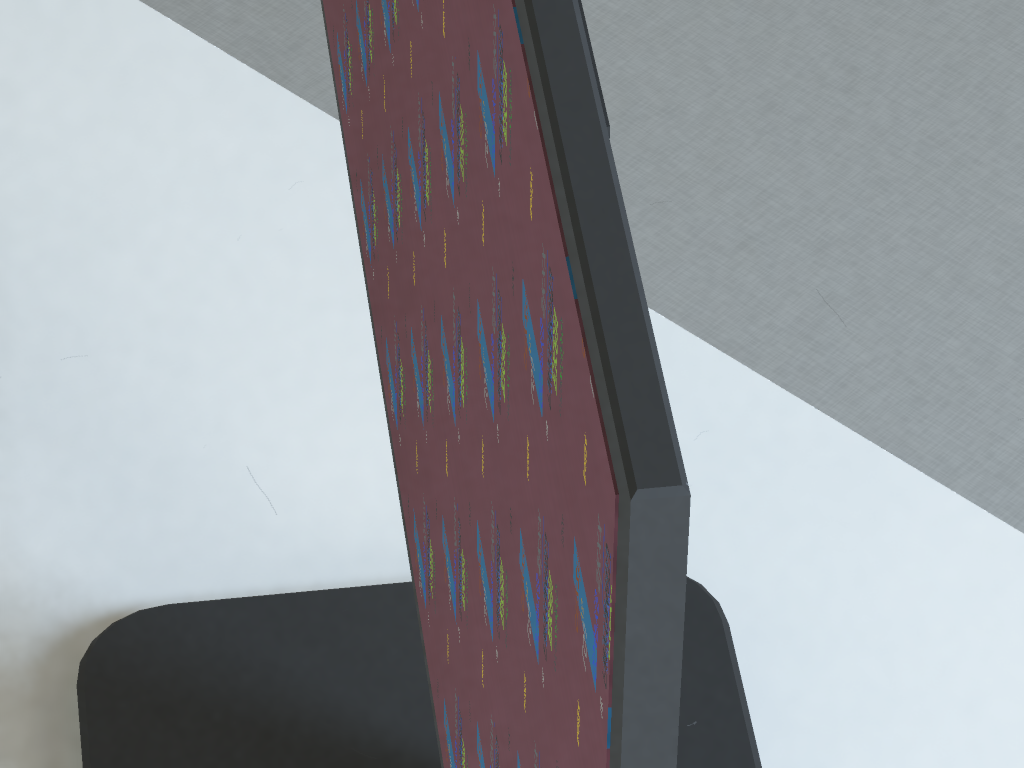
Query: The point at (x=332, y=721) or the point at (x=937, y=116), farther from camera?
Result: the point at (x=937, y=116)
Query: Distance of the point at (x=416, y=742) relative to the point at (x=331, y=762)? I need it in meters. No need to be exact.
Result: 0.02 metres
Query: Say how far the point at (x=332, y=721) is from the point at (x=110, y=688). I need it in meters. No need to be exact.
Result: 0.06 metres
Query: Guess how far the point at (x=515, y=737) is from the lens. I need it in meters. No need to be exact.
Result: 0.73 metres
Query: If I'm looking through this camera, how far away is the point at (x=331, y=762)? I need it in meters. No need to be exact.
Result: 1.03 metres
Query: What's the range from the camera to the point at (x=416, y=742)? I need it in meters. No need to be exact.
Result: 1.04 metres
